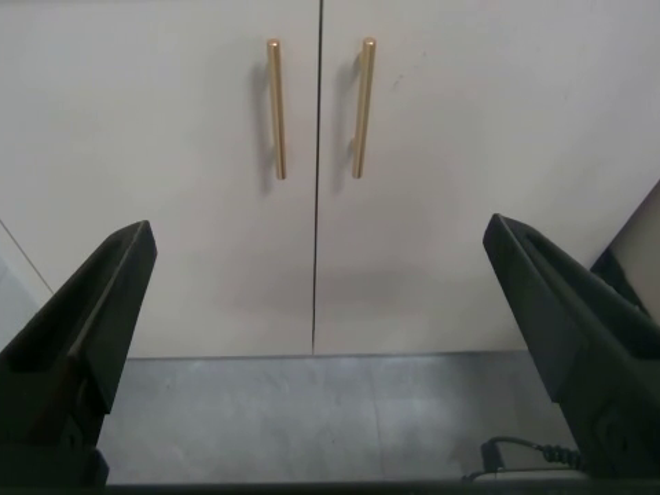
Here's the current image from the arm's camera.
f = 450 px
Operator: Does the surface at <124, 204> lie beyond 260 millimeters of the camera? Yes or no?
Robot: yes
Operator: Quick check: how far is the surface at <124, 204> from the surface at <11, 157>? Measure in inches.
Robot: Around 5.3 inches.
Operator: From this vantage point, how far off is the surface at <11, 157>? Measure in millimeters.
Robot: Somewhere near 482 millimeters.
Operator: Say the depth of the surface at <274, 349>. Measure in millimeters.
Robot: Maybe 880 millimeters.
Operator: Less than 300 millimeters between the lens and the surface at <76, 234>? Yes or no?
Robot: no
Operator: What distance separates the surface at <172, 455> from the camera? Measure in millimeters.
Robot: Somewhere near 875 millimeters.
